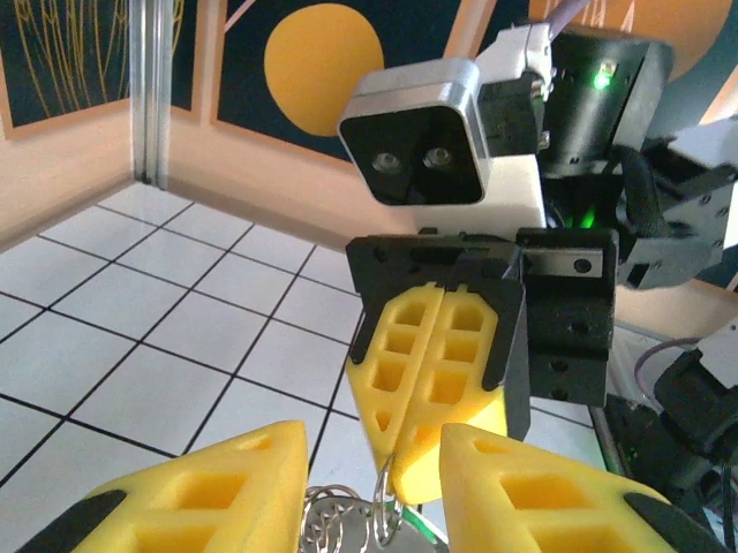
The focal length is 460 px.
How much distance lies between the point at column 239, row 377 and the point at column 727, row 431, point to point, in cm?
approximately 45 centimeters
depth check: the point at column 239, row 377 vs the point at column 557, row 472, which is farther
the point at column 239, row 377
Camera distance of the point at column 344, row 304, in cm?
approximately 59 centimeters
Which of the point at column 562, row 229 and the point at column 58, row 245 is at the front, depth-wise?
the point at column 562, row 229
Let me know whether the point at column 474, row 247 is farther from the camera than 20 centimeters. Reply YES or NO.
NO
